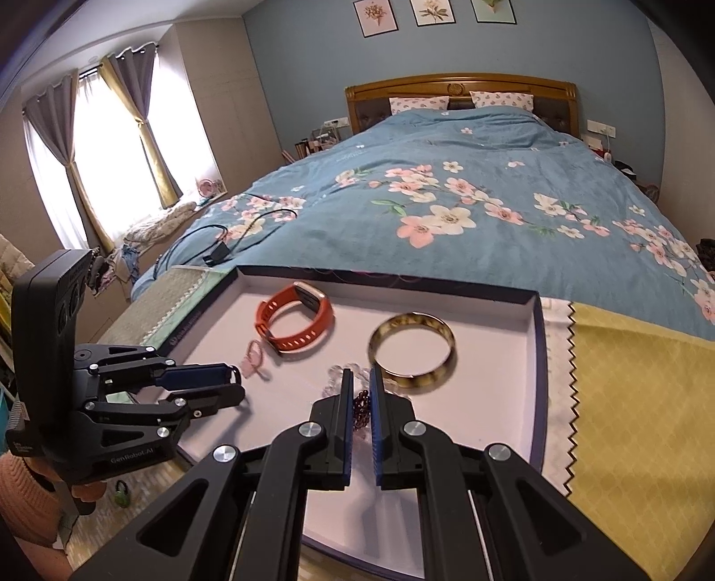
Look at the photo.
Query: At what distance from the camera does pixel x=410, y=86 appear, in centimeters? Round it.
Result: Approx. 151 cm.
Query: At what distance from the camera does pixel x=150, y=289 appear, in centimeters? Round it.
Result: Approx. 39 cm.
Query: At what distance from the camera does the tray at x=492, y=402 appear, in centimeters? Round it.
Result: Approx. 15 cm.
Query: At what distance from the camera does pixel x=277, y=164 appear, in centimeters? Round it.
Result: Approx. 251 cm.
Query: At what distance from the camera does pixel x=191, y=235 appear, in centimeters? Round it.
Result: Approx. 80 cm.
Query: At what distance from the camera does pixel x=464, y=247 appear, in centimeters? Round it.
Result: Approx. 39 cm.
